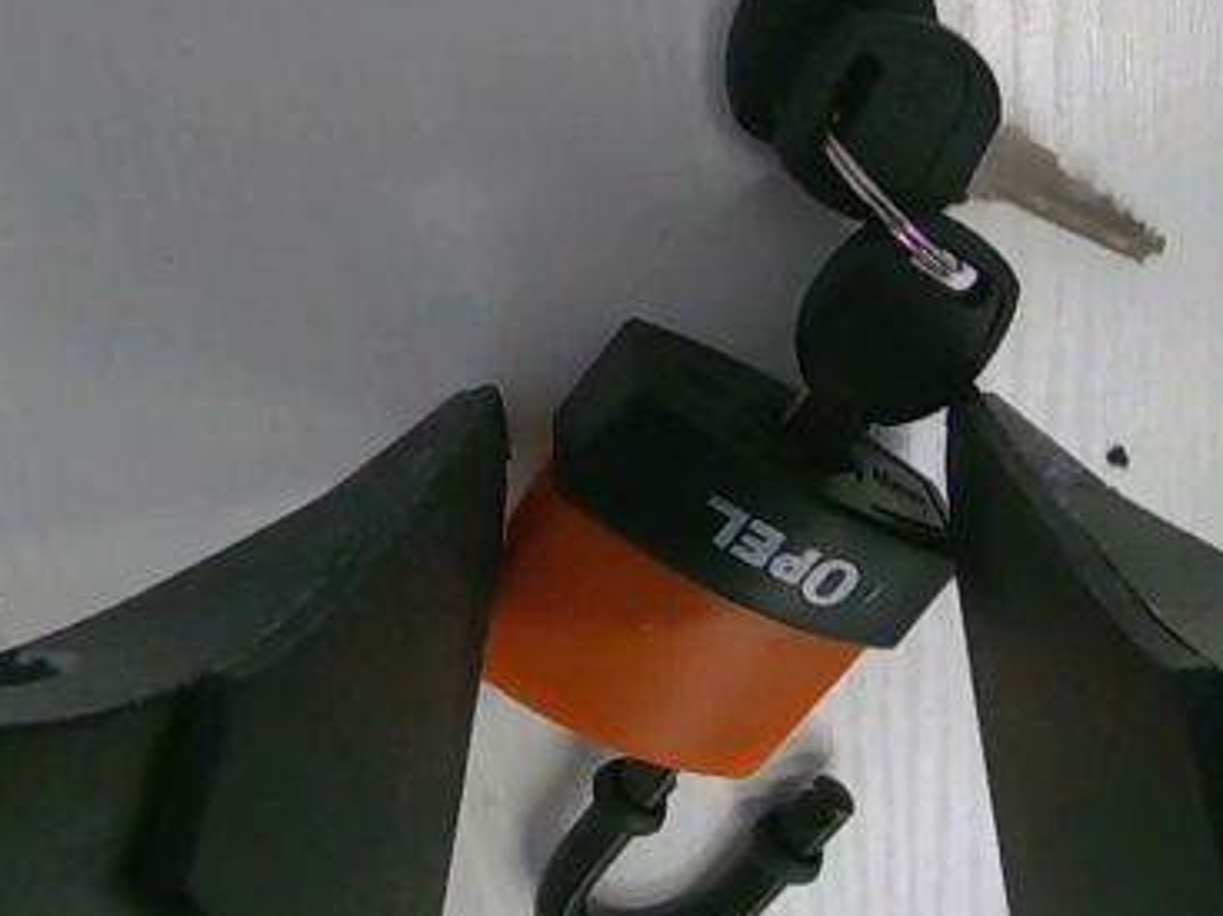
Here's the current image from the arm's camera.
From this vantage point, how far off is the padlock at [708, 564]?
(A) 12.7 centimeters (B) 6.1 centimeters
A

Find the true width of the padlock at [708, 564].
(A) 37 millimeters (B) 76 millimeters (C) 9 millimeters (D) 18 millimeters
A

